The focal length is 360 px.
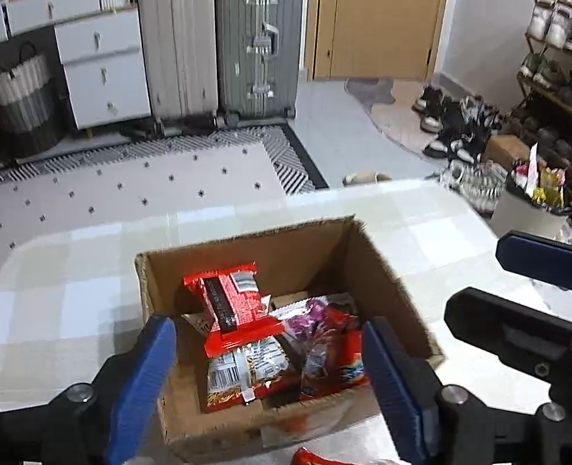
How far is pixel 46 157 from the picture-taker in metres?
1.690

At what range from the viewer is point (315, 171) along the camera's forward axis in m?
1.665

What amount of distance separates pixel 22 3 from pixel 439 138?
2488mm

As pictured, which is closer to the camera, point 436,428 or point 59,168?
point 436,428

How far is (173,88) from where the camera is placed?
71.97 inches

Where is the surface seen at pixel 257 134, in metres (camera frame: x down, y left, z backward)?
(-0.529, 0.149, -1.902)

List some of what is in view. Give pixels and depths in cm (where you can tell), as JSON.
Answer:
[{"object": "table", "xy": [54, 300], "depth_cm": 40.1}, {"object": "brown box", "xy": [231, 430]}]

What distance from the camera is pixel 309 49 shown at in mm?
2539

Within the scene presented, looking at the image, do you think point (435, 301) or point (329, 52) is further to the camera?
point (329, 52)

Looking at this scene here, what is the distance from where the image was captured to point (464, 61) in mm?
2781

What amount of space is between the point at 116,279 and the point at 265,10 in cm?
175.2

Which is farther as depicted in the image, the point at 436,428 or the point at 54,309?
the point at 54,309

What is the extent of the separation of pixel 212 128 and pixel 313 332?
1.791m

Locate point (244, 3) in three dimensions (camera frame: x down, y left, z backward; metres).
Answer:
(-1.197, 0.201, -1.616)

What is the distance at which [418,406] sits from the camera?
3.66 inches

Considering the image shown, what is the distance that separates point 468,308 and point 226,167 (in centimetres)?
157.1

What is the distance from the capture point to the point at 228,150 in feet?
5.758

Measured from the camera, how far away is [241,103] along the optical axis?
1.995 meters
